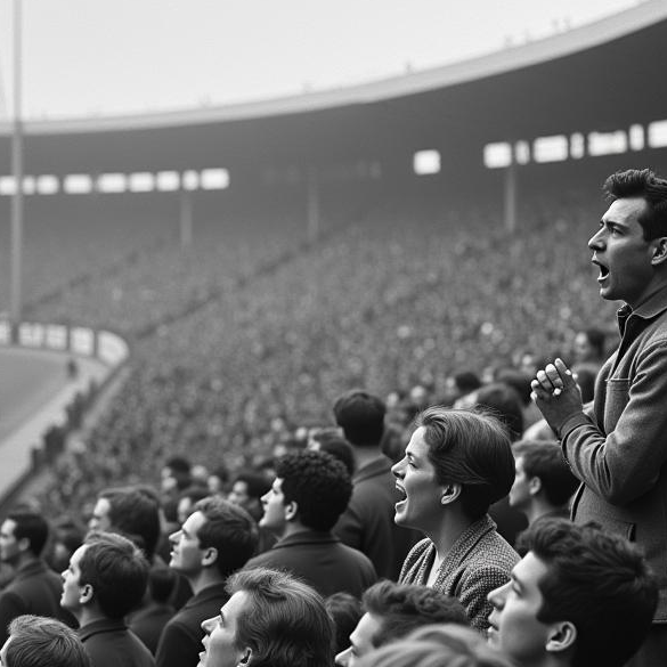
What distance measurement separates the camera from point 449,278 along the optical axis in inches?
1553

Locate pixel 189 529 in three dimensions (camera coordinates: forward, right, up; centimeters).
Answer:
(588, -59, -80)

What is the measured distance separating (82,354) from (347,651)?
46.2 meters

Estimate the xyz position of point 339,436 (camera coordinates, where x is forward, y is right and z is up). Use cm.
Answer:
(877, 3, -62)

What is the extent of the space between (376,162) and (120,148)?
434 inches

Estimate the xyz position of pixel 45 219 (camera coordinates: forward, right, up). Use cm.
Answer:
(6124, -1225, 484)

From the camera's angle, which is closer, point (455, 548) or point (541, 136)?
point (455, 548)

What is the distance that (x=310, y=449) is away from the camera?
19.7 ft

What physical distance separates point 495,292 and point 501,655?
108 feet

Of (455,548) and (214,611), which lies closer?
(455,548)

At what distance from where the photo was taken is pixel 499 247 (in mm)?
40327

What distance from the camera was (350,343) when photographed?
36106 millimetres

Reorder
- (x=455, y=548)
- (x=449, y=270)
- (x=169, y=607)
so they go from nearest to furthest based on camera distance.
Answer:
(x=455, y=548) < (x=169, y=607) < (x=449, y=270)

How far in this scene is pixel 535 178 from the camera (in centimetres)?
4318

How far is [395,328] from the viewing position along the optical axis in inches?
1432

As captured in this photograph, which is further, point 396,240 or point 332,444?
point 396,240

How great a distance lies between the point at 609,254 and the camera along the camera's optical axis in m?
4.34

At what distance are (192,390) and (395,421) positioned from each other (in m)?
20.6

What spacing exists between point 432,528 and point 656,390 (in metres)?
0.91

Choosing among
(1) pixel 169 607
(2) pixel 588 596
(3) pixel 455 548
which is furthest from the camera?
(1) pixel 169 607

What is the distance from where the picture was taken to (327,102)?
4569cm

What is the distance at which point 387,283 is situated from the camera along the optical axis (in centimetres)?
4224

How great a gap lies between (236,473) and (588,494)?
6859 mm
